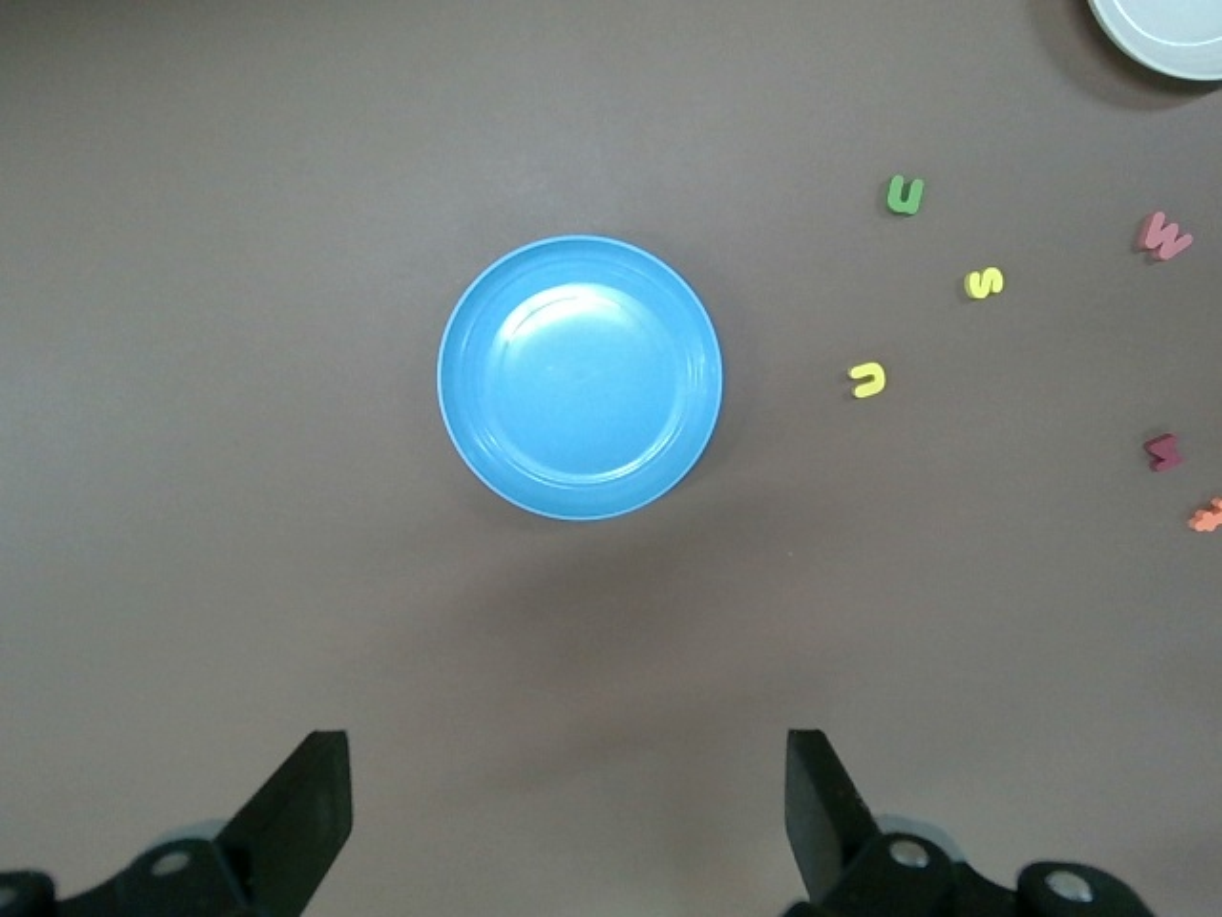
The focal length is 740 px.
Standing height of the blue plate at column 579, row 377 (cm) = 1.8
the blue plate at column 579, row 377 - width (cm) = 19.6
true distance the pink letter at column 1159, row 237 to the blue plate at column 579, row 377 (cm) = 43.1
